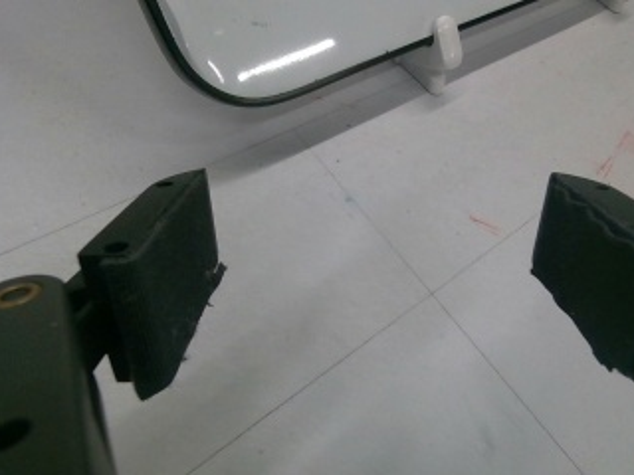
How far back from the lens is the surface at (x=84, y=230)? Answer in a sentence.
The range from the camera to the surface at (x=84, y=230) is 15.8 cm.
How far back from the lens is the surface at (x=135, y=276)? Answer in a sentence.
The range from the camera to the surface at (x=135, y=276) is 7.2 cm.
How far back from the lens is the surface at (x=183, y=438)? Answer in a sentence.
The range from the camera to the surface at (x=183, y=438) is 12.8 cm.
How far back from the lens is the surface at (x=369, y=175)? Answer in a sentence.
The range from the camera to the surface at (x=369, y=175) is 18.3 cm.
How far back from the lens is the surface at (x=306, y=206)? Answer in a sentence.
The range from the camera to the surface at (x=306, y=206) is 17.2 cm.
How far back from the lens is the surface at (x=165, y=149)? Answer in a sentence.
The range from the camera to the surface at (x=165, y=149) is 18.0 cm.
